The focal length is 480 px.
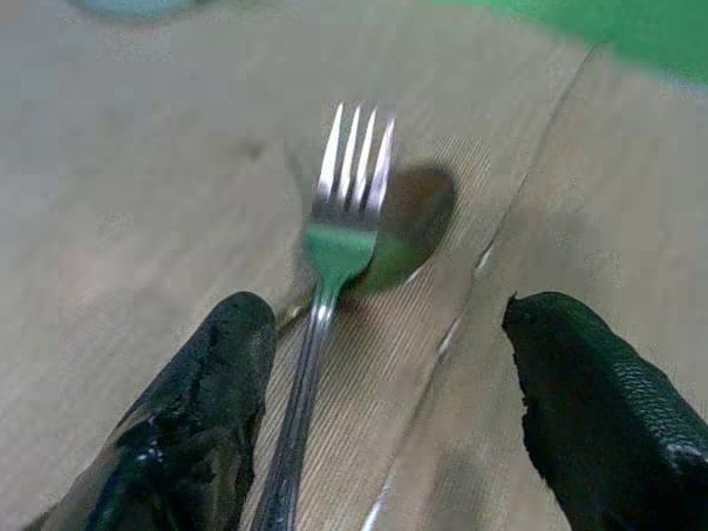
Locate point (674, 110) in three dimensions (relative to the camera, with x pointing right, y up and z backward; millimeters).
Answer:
(167, 80, -243)

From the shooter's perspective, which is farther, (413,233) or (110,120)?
(110,120)

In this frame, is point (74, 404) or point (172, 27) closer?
point (74, 404)

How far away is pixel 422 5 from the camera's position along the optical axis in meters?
0.277

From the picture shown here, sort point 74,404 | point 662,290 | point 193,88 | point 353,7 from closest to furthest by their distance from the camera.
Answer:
point 74,404
point 662,290
point 193,88
point 353,7

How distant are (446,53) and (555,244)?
5.04 inches

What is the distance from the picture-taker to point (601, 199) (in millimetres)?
205

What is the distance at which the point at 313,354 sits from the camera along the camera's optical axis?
150 millimetres

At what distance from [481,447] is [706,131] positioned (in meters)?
0.207

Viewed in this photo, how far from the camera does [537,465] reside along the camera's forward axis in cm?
8.7

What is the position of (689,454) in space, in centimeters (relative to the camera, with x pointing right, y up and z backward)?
(4.1, -2.3, -5.7)

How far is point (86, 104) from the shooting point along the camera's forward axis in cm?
21.2

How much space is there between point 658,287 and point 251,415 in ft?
0.556

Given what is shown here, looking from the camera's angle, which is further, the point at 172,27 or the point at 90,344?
the point at 172,27

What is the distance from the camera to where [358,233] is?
16.8cm

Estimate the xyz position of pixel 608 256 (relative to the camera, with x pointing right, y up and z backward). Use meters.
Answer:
(0.102, 0.004, -0.189)

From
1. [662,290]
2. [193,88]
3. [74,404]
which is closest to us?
[74,404]

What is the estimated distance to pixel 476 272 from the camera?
177 mm

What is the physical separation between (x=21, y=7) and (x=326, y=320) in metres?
0.241

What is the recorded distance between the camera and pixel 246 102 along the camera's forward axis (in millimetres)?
221

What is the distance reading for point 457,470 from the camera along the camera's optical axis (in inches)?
5.50

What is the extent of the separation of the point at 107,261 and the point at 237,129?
0.080 metres

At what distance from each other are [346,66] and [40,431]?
20.2 centimetres
